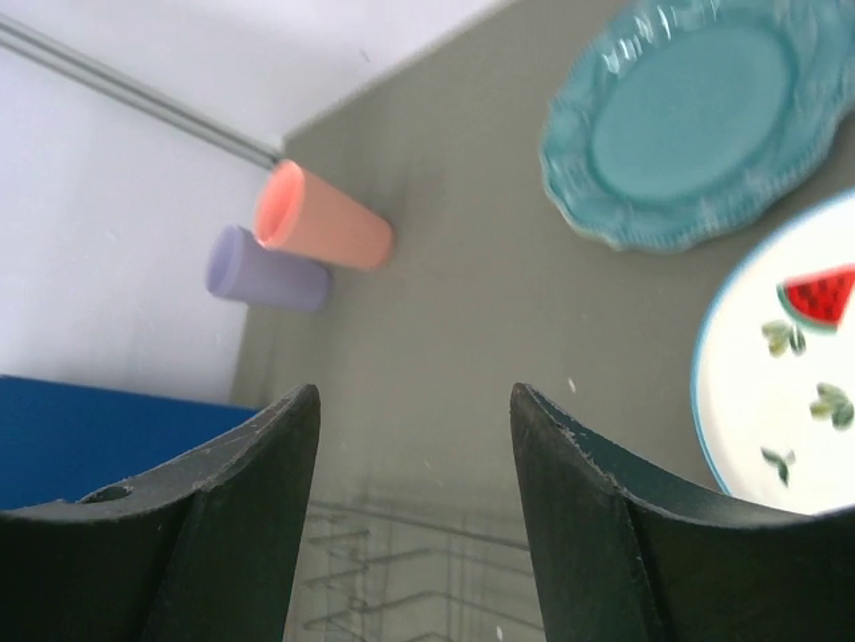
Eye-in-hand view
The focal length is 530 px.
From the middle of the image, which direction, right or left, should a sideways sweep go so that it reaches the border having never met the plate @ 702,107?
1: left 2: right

1: left

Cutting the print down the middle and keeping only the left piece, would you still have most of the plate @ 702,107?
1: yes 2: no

2: no

